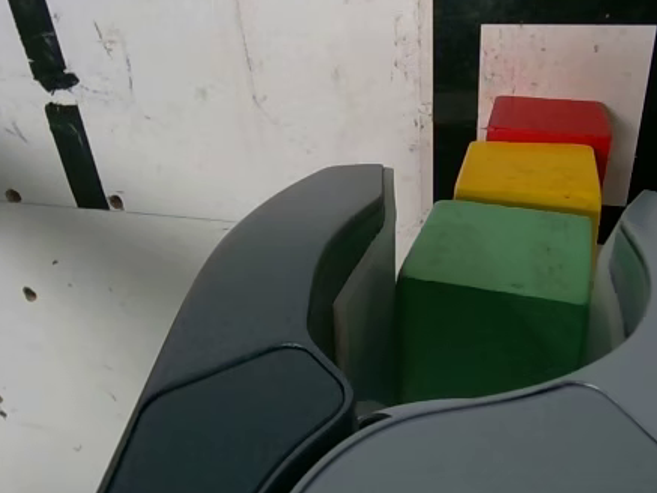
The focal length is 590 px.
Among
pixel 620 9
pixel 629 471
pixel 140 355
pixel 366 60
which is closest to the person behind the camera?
pixel 629 471

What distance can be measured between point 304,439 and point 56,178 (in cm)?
29.5

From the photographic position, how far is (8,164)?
0.326m

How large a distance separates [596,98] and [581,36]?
0.078 feet

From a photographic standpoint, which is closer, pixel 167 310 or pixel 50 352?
pixel 167 310

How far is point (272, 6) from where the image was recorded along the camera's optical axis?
23.7 centimetres

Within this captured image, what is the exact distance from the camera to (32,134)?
1.017ft

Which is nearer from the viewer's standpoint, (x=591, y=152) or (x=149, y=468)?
(x=149, y=468)

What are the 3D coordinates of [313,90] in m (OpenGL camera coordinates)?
(-0.006, 0.066, -0.249)

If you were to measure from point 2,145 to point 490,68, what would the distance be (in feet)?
0.833

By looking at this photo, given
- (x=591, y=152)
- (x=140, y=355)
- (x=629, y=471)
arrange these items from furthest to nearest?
(x=140, y=355), (x=591, y=152), (x=629, y=471)

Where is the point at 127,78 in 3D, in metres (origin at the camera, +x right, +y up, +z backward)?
(-0.092, 0.077, -0.276)

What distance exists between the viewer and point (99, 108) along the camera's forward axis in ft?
0.948

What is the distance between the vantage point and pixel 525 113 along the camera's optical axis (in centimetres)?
20.0

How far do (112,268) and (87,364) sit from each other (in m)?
0.089

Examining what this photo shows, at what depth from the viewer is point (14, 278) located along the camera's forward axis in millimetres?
371

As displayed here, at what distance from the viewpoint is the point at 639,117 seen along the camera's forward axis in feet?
0.691

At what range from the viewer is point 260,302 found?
8.4cm

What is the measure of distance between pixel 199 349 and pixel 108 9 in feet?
0.754

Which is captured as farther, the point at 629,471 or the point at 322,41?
the point at 322,41

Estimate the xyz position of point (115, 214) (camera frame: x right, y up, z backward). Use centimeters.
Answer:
(-11.2, 1.7, -31.9)

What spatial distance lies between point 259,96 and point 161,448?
0.210 metres

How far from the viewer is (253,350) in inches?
3.03
